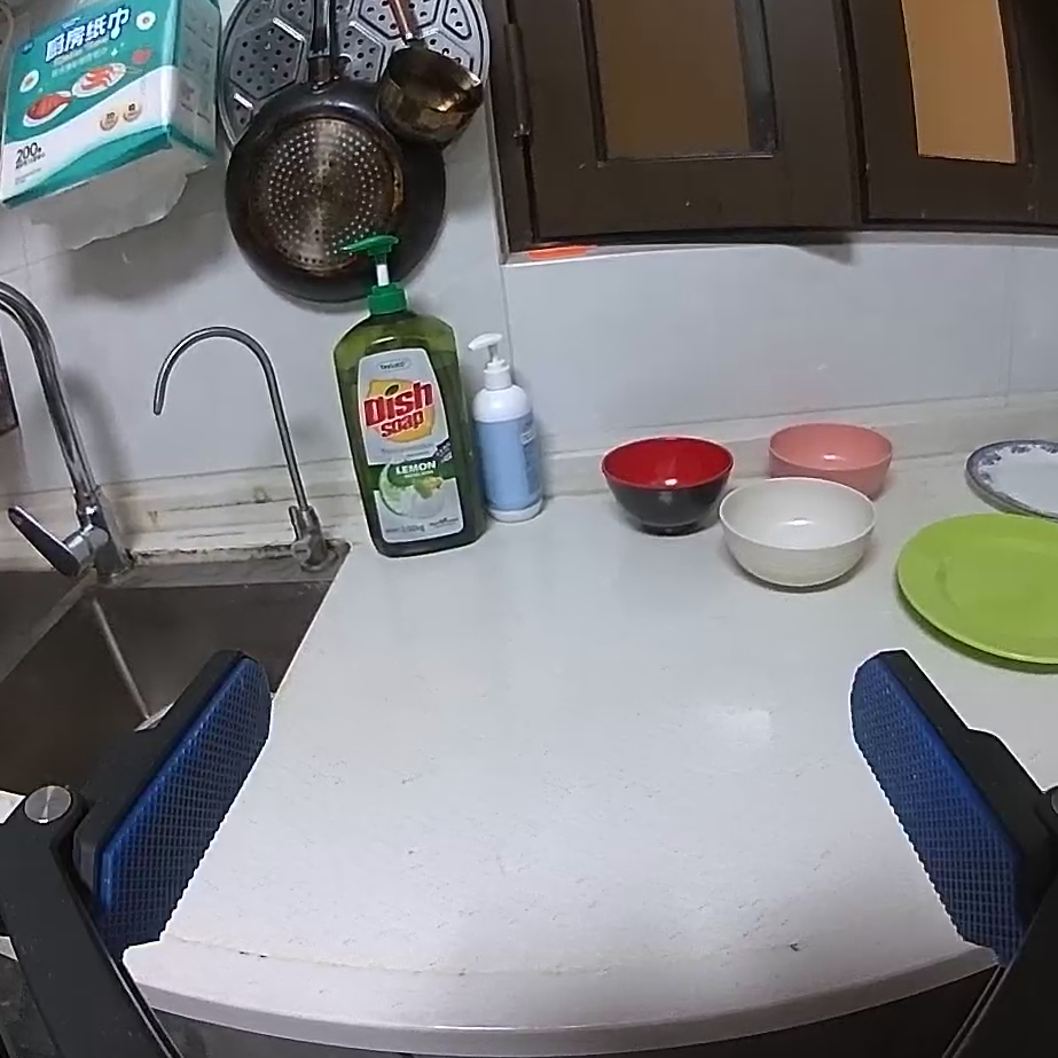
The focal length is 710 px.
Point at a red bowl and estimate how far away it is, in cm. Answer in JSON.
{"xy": [660, 464], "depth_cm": 69.0}
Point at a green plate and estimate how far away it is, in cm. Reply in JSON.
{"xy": [1024, 588], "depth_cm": 46.7}
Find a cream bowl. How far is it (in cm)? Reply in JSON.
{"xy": [788, 553], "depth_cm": 49.9}
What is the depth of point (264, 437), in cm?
73.5
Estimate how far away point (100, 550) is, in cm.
66.1
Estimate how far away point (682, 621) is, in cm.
51.1
